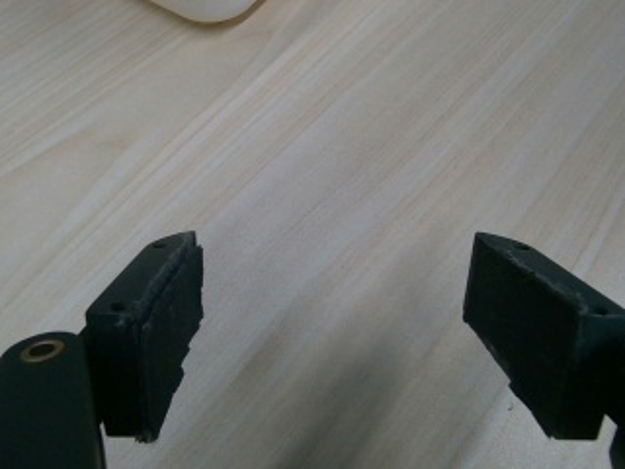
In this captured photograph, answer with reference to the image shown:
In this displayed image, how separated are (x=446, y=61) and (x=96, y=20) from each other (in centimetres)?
16.0

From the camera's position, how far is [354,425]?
120 mm

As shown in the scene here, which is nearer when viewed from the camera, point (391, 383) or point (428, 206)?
point (391, 383)

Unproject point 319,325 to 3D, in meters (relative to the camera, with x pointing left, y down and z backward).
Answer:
(-0.002, 0.028, -0.132)

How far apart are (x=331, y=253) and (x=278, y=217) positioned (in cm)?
2.2

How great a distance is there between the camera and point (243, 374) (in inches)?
4.93

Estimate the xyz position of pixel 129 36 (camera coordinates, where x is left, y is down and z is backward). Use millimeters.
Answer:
(83, -90, -188)

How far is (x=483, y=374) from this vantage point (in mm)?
126

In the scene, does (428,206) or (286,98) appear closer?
(428,206)

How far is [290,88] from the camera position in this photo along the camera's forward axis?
173mm

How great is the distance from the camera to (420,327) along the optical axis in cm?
13.2

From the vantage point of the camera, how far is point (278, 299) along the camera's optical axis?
0.443 feet

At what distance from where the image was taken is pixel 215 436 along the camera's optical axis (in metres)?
0.118

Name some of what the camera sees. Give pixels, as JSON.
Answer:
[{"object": "tray", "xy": [206, 6]}]

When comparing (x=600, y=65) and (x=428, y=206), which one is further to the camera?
(x=600, y=65)

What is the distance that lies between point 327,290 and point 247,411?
4.4 centimetres

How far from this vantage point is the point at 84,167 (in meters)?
0.157

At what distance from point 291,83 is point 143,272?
0.121 meters
